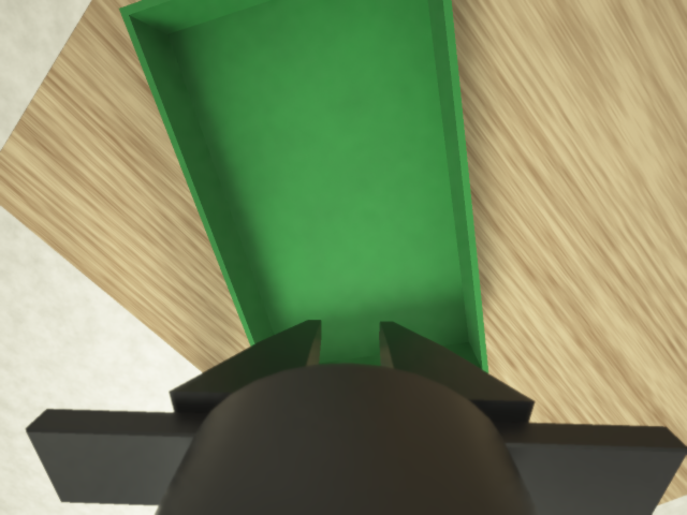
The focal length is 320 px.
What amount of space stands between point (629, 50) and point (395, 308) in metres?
0.25

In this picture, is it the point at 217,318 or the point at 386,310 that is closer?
the point at 386,310

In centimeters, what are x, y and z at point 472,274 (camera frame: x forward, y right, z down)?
(23.4, 9.4, 1.2)

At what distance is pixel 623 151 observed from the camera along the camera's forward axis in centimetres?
23.7

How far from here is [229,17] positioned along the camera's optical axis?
0.22m

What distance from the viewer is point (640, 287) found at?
0.27 m

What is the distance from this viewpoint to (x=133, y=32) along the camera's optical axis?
196mm

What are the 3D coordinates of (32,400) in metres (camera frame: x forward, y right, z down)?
(1.272, -1.225, 0.565)

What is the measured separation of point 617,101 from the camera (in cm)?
22.6

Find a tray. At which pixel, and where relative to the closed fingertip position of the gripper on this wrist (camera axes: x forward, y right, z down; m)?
(324, 162), offset (0.133, -0.017, -0.101)

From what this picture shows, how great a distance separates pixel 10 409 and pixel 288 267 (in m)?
1.75

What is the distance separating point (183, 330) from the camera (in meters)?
0.33

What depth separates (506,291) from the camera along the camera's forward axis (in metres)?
0.28

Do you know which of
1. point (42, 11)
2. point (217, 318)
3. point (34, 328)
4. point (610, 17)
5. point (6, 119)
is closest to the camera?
point (610, 17)

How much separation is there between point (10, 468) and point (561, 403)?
2180mm

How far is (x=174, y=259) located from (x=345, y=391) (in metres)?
0.29

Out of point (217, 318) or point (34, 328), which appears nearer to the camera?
point (217, 318)

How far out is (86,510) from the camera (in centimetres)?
150.0
